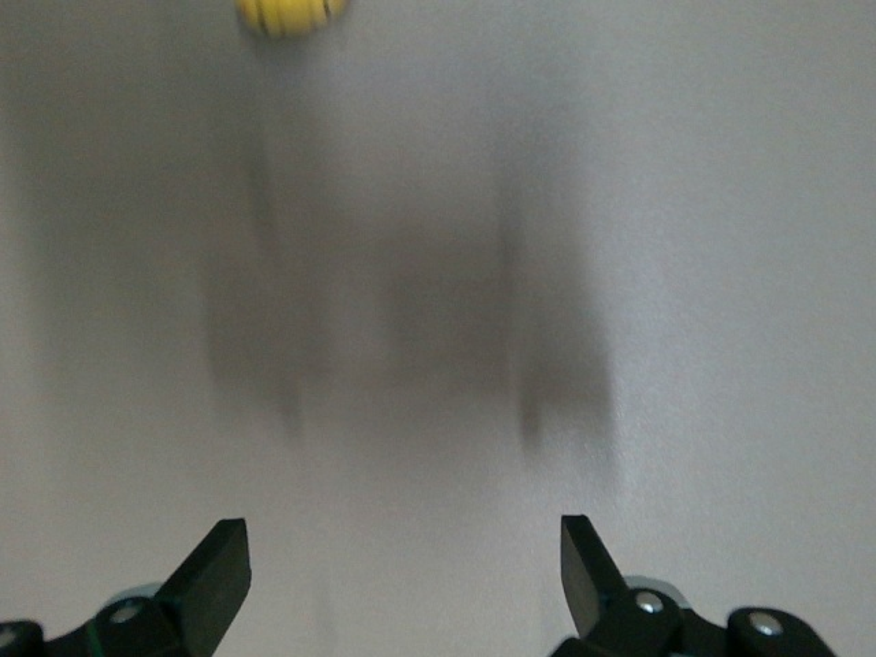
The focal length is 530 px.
<question>What's the hand-relative offset to the small glossy yellow beetle car at 278,21 in cm?</question>
<answer>Left by 4.6 cm / up by 16.5 cm / forward by 4.1 cm</answer>
